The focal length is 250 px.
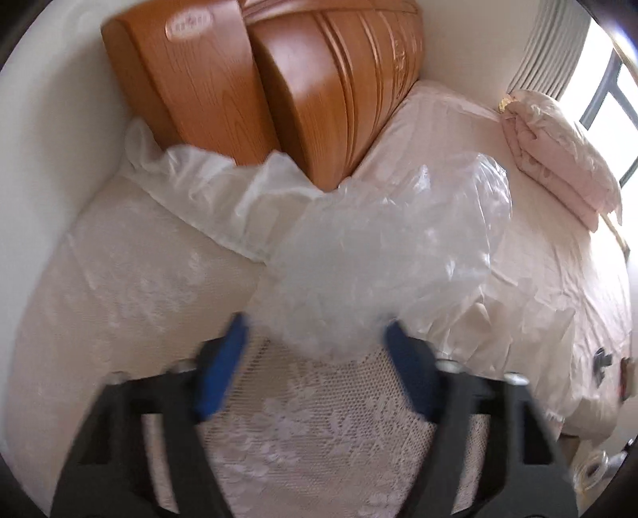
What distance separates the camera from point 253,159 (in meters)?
0.296

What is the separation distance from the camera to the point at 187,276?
16.1 centimetres

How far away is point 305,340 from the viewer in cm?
14.2

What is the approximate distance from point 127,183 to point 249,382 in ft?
0.824

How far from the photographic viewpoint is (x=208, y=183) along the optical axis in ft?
0.630

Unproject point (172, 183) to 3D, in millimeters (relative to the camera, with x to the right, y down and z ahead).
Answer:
(-133, -71, 195)

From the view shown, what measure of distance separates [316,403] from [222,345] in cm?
7.7

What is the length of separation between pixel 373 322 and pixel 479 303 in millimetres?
85

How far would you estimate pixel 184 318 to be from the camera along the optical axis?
14.8 cm

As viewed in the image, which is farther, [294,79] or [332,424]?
[294,79]

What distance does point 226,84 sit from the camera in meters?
0.204

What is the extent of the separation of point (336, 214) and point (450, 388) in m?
0.130

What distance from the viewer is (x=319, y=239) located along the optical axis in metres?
0.159

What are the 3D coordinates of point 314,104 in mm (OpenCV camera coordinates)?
(0, -226, 306)

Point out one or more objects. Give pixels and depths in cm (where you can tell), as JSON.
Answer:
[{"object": "translucent plastic bag", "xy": [391, 255], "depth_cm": 15.0}, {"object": "orange-brown wooden headboard", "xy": [339, 80], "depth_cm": 33.7}, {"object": "white floral lace cover", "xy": [311, 434]}]

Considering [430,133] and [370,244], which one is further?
[430,133]

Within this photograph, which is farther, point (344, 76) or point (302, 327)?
point (344, 76)

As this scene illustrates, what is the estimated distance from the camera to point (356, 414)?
0.406 ft
